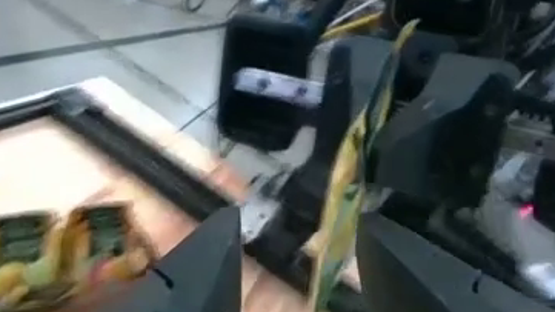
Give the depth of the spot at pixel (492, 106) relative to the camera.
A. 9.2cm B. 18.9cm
B
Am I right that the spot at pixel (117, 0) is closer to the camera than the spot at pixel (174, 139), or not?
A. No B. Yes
A
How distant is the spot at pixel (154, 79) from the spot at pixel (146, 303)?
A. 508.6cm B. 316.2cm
B
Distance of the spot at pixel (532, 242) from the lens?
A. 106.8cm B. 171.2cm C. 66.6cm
A
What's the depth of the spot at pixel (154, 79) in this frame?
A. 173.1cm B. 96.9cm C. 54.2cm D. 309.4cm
D
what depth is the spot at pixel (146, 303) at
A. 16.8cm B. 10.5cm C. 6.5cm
C
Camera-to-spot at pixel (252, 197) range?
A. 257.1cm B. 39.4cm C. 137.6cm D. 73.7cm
D
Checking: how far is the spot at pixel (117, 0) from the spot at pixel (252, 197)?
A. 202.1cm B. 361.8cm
B
